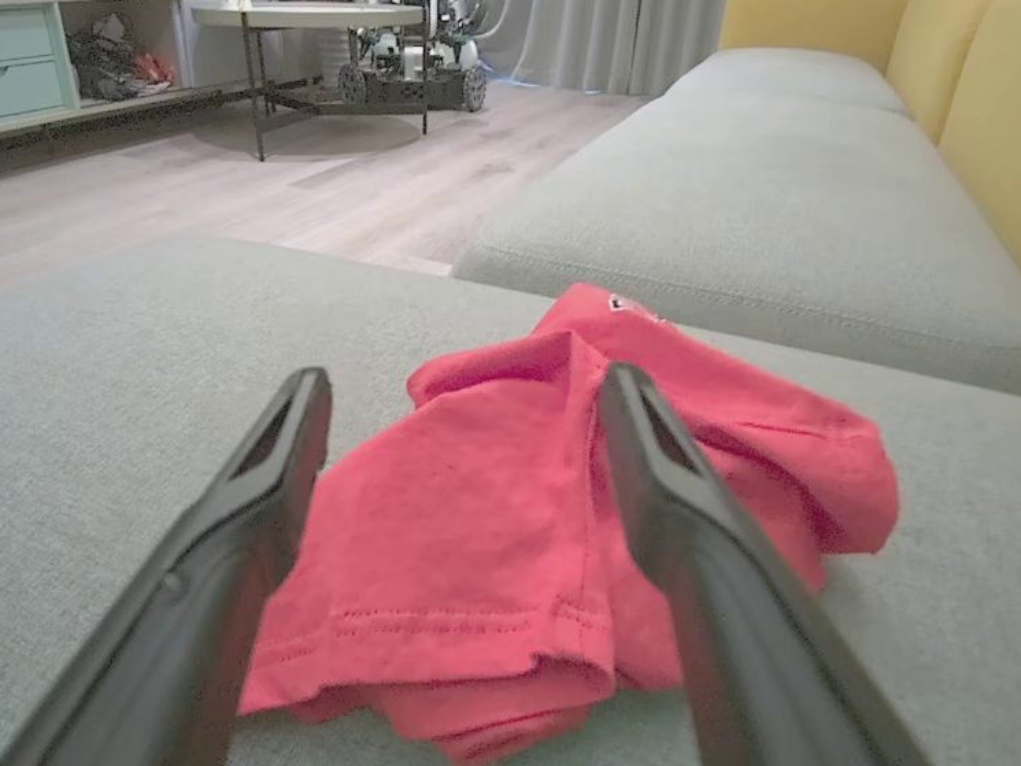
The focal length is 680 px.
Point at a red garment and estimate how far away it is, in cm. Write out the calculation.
Pixel: (469, 610)
Edge pixels: (448, 357), (617, 681)
Span in pixels = √((617 - 448)² + (681 - 357)²) = 365 px
Actual span ≈ 11.4 cm
Depth = focal length × actual span / span in pixels = 680 × 11.4 / 365 = 21.2 cm
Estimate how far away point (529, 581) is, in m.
0.202
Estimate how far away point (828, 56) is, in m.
2.242
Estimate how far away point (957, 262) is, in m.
0.638
